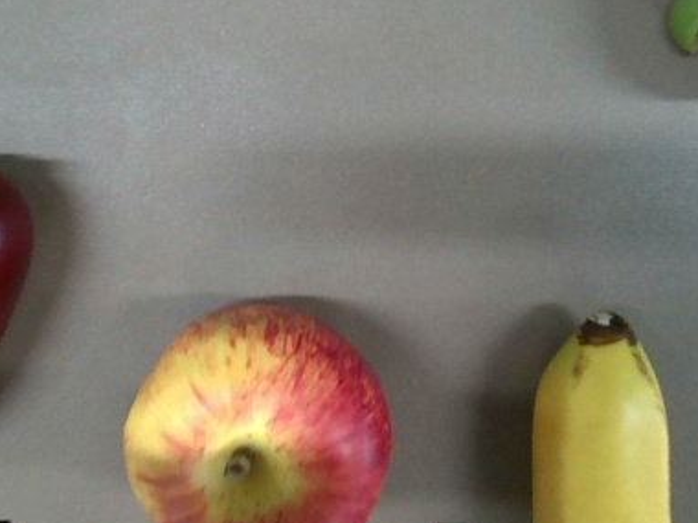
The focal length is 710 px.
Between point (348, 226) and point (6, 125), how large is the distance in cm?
11.7

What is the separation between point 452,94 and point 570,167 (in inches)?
1.69

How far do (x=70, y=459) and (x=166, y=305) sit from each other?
68 millimetres

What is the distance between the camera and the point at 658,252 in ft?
0.77

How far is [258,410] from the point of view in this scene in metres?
0.17

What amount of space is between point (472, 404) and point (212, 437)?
100mm

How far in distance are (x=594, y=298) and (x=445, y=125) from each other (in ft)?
0.24

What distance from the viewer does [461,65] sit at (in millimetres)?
225

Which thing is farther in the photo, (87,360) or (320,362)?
(87,360)

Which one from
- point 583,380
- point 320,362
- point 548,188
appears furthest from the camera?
point 548,188

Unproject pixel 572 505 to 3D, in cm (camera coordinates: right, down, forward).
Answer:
(6.4, 7.1, 21.0)

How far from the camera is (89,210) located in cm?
23.0

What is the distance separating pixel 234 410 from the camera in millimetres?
174

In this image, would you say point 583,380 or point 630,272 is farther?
point 630,272

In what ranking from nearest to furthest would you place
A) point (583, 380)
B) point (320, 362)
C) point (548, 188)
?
point (320, 362)
point (583, 380)
point (548, 188)

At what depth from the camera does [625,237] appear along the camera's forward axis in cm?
23.3

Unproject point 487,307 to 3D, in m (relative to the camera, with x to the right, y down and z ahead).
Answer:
(0.044, 0.015, 0.236)

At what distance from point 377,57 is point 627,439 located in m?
0.13

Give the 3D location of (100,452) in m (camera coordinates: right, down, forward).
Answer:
(-0.088, 0.068, 0.242)

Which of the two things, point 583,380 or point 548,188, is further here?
point 548,188

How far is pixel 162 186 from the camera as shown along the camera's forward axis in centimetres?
22.9

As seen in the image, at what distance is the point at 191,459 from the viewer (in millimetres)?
175

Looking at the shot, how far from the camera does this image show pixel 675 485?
24.5 centimetres
